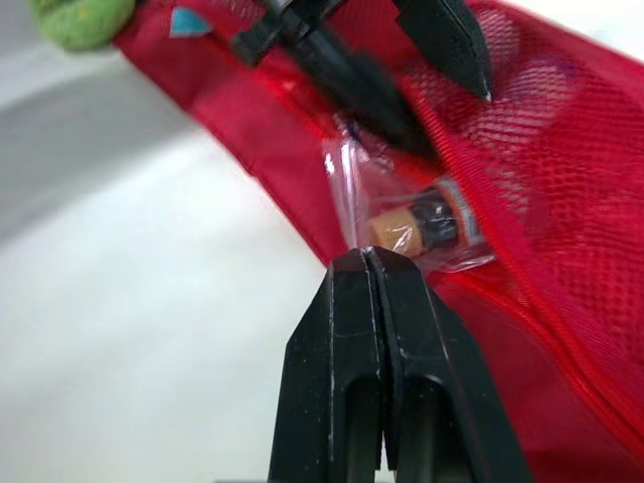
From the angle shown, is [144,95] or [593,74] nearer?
[593,74]

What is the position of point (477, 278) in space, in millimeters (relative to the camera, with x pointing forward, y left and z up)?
(136, -53, -14)

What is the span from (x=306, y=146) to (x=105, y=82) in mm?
140

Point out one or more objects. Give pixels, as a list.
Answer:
- clear packet (419, 226)

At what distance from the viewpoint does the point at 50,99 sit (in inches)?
9.04

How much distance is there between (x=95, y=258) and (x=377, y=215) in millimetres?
130

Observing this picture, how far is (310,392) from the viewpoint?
5.7 centimetres

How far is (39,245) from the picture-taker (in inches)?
7.15

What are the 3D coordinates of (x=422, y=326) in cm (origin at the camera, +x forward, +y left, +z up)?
(6.4, -1.6, -1.4)

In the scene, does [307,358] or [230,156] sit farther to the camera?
[230,156]

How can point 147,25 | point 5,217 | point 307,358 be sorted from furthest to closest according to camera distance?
point 147,25 > point 5,217 > point 307,358

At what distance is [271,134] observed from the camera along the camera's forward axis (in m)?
0.199

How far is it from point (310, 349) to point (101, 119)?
217 millimetres

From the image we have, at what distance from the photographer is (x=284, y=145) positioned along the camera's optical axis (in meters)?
0.194

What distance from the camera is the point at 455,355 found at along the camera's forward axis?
2.37 inches

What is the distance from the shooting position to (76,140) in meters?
0.212

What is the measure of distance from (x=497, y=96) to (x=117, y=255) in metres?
0.183

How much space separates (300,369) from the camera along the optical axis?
60mm
